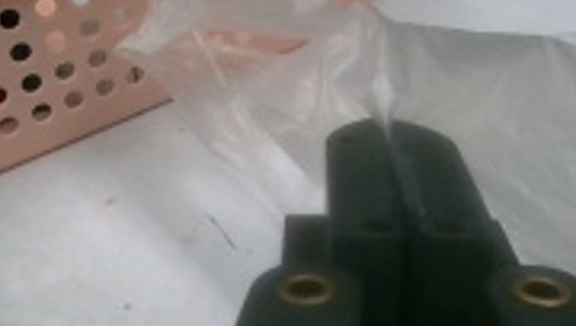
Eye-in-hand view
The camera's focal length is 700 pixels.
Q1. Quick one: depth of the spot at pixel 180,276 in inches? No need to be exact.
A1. 10 inches

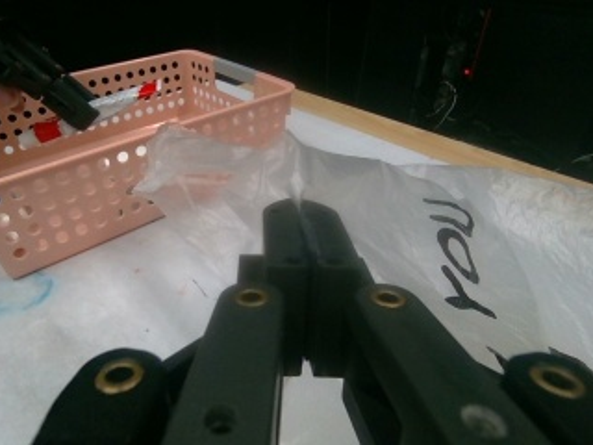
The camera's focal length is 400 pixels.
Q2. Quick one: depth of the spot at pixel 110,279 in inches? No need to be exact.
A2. 11 inches

